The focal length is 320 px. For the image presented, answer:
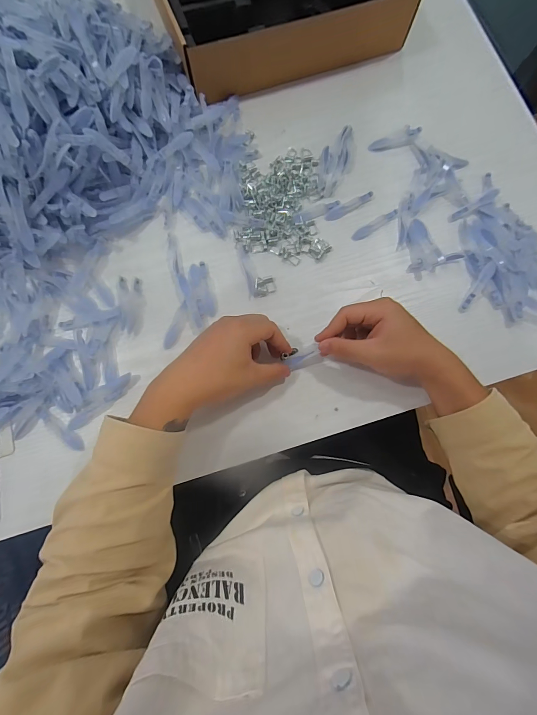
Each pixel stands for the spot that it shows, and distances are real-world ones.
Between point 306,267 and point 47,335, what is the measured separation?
1.163 ft

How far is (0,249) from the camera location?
0.418 metres

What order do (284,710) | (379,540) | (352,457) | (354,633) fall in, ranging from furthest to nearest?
(352,457) > (379,540) > (354,633) > (284,710)

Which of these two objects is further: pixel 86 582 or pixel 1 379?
pixel 1 379

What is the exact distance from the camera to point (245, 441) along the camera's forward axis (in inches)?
15.78

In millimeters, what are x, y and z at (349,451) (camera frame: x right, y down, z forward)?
(128, 149, 510)

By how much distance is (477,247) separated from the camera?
0.443 m

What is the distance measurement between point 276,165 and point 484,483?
0.492 meters

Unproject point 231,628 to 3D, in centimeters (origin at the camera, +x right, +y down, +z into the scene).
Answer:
(-3.3, 24.1, 28.7)

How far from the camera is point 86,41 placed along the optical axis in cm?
40.0

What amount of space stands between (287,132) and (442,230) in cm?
27.3

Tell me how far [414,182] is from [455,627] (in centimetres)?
51.8

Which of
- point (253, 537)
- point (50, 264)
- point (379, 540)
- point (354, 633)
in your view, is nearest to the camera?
point (354, 633)

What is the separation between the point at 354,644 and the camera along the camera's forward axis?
0.857ft

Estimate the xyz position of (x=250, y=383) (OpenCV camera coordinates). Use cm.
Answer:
(-2.1, 2.9, 36.9)

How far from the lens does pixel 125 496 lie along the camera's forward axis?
0.317 meters

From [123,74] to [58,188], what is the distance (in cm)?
17.0

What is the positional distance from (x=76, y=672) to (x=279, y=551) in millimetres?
192

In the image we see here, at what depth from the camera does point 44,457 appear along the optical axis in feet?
1.294

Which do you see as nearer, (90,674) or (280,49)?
(90,674)

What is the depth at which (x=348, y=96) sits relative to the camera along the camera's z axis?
0.503 m

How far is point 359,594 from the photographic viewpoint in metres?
0.306

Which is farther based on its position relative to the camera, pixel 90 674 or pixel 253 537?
pixel 253 537
